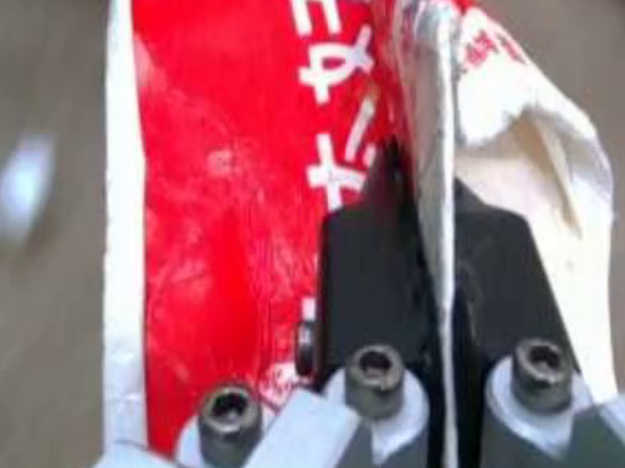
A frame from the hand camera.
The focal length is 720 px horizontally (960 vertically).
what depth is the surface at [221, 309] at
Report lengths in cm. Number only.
14.6

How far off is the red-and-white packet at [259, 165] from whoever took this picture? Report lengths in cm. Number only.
15.4

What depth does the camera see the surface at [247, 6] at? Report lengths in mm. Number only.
158

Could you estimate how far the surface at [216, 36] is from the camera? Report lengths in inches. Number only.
6.2

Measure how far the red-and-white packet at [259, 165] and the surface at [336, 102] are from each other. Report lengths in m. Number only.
0.019

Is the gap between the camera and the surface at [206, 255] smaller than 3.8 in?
no

